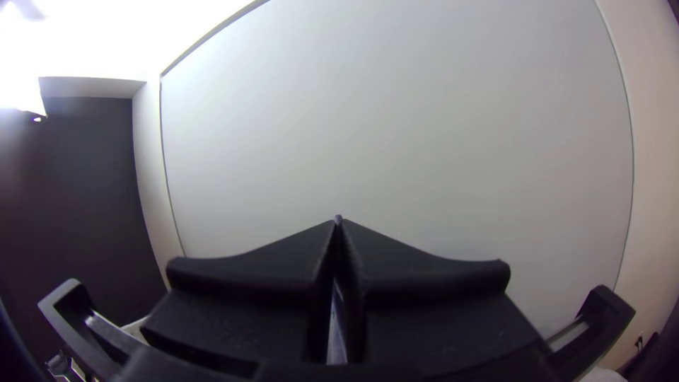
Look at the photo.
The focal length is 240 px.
the surface at column 368, row 157 range from camera = 596 millimetres.
nearest to cam (the surface at column 249, row 13|the surface at column 380, row 85) = The surface at column 380, row 85.
the surface at column 516, row 83 to the pale wall panel at column 397, row 127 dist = 320 millimetres.
distance camera to the pale wall panel at column 397, row 127 = 561 millimetres.
